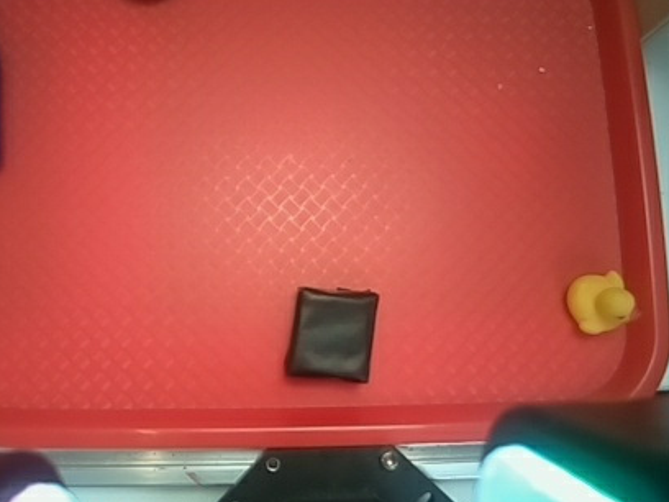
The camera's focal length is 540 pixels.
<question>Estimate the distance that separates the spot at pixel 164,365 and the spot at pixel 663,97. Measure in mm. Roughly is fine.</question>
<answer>350 millimetres</answer>
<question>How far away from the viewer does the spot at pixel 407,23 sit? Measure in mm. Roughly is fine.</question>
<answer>339 millimetres</answer>
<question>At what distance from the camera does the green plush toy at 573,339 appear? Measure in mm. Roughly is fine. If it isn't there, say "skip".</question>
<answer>skip</answer>
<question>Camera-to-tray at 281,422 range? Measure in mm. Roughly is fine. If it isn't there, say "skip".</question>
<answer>283 millimetres</answer>
